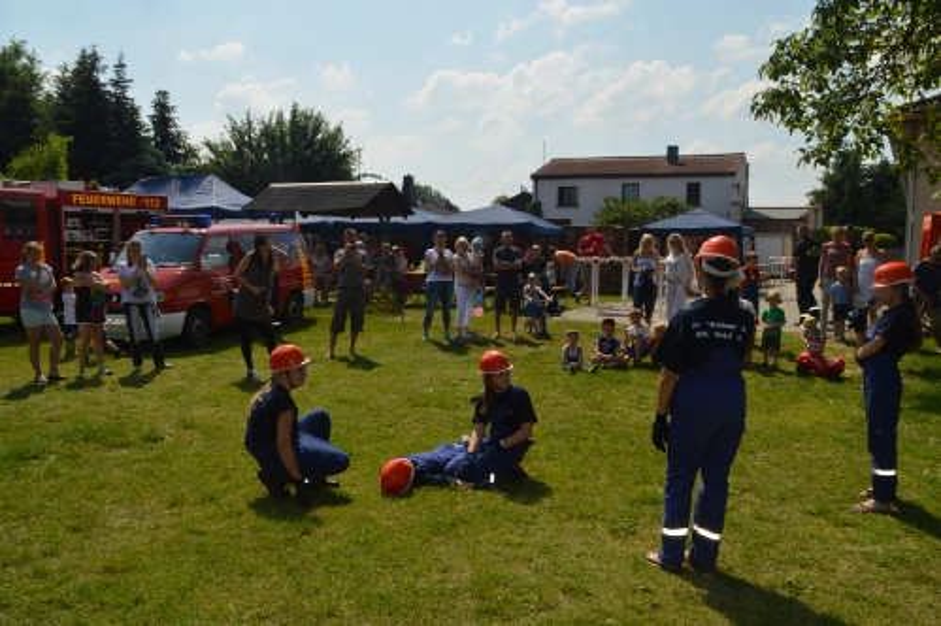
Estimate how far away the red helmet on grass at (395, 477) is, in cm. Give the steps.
Edges: (396, 457), (396, 496)
Physical size ≈ 28.8 cm
Apparent size = 496 − 457 = 39 px
Focal length ≈ 840 px
Depth = focal length × physical size ÷ apparent size = 840 × 28.8 ÷ 39 = 620.3 cm
